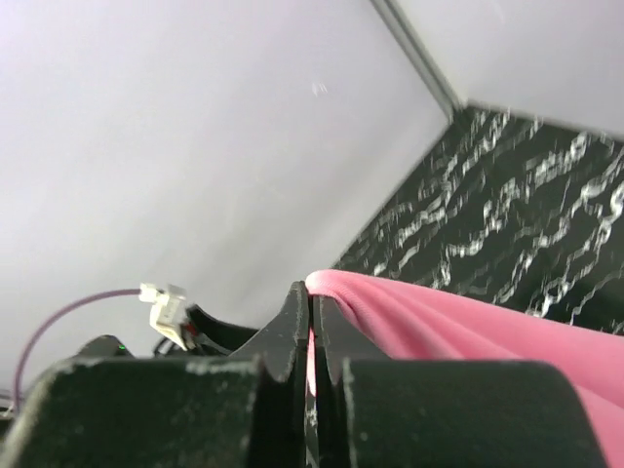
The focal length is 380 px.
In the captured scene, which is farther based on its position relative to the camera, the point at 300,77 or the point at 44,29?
the point at 300,77

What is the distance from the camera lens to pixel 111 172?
64.0 centimetres

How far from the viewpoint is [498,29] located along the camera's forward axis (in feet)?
1.846

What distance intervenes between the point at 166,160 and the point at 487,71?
23.30 inches

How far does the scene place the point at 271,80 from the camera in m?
0.677

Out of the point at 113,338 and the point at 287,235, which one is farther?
the point at 287,235

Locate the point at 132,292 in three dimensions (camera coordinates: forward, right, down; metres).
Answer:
(0.750, -0.363, 0.106)

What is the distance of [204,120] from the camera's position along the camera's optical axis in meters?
0.662

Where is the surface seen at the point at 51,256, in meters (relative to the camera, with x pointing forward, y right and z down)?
(0.665, -0.466, 0.033)

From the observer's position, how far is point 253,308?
0.905 meters

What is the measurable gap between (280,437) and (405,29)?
80.3 centimetres

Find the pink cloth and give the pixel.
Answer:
(458, 327)

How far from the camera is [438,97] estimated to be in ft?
2.737

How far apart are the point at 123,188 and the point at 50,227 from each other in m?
0.136

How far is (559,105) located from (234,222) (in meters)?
0.617

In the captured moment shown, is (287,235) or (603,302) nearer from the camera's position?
(603,302)

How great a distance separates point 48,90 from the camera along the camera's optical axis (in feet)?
1.819

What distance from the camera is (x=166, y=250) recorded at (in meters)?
0.746
